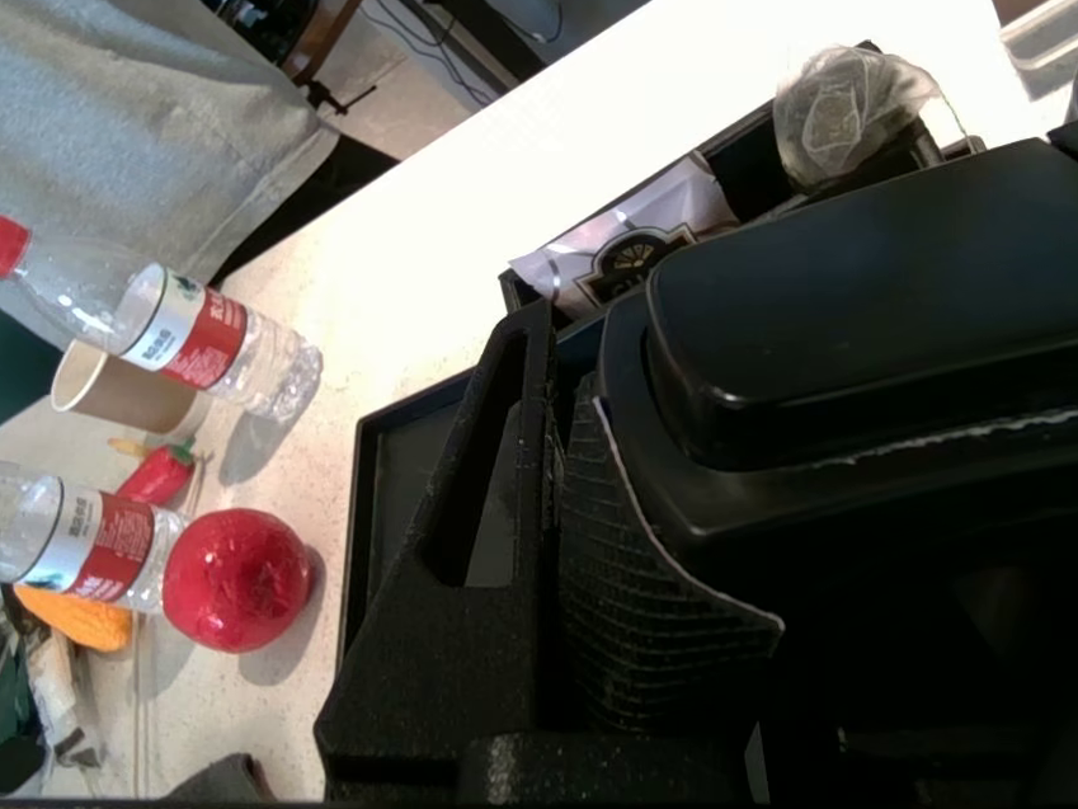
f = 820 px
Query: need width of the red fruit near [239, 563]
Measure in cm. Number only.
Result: 7.7
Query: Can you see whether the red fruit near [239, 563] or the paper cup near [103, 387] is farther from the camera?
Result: paper cup
